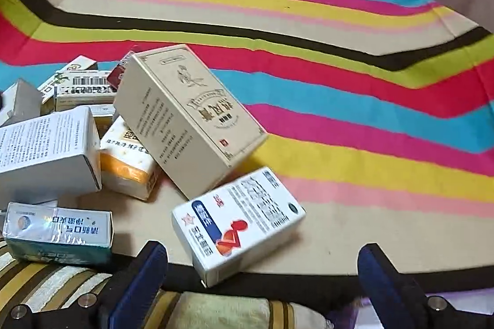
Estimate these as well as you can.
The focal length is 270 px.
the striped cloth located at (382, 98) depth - 34 cm
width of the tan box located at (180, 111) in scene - 7 cm
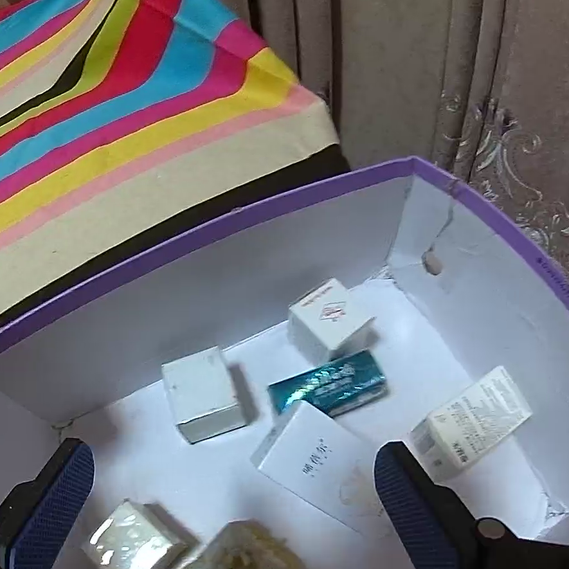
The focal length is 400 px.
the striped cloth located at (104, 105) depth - 34 cm
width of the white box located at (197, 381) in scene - 4 cm
